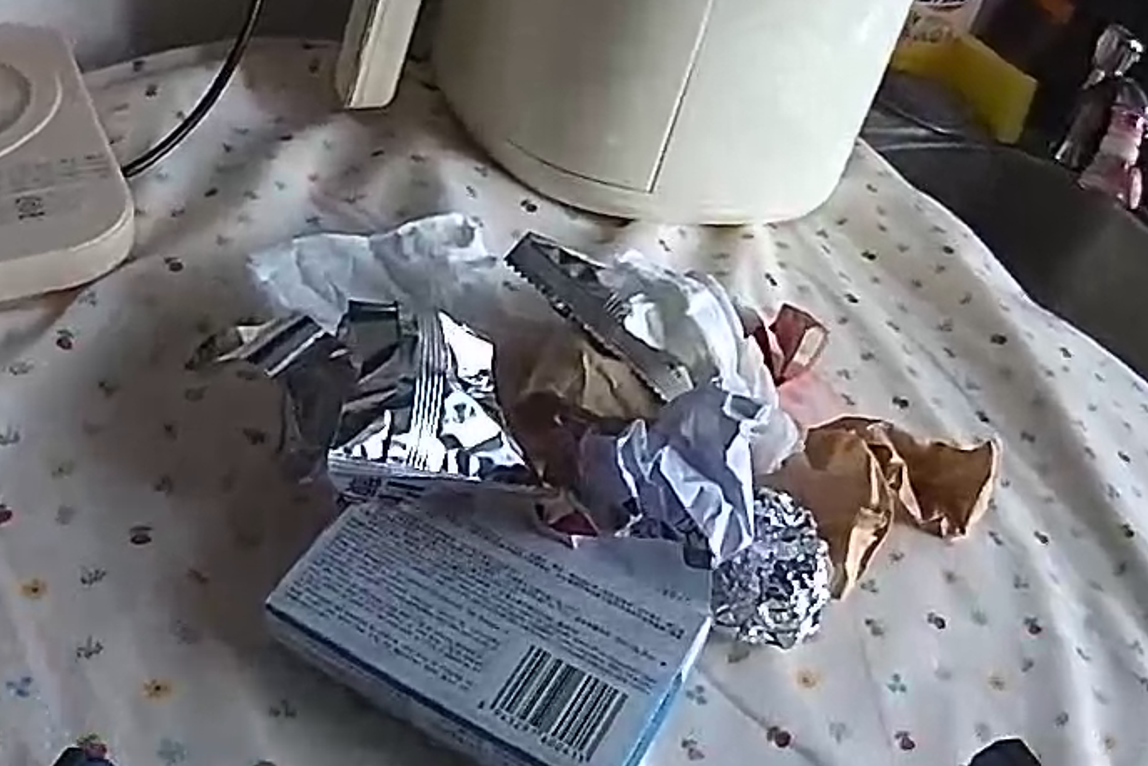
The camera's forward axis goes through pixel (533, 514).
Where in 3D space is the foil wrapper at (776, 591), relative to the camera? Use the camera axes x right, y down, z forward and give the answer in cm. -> 6.9, 3.6, 29.2
